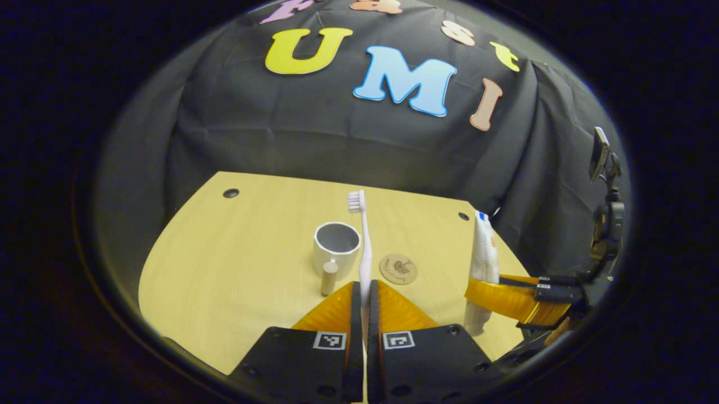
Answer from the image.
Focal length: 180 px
Where along the depth axis is the light wooden desktop at (235, 263), counting from the camera? (Unit: cm) Tell me briefly.
Maybe 30.2cm.
What distance is the wooden handle at (329, 276) from the camera at? (Unit: cm) Tell me briefly.
Looks like 25.1cm.
Report the depth value at the white cup at (336, 246). (Unit: cm) Tell me briefly.
About 35.5cm.
Which one is closer up, the round cork coaster at (397, 269) or the pale toothbrush at (365, 266)? Answer in a sentence.
Pretty sure it's the pale toothbrush.
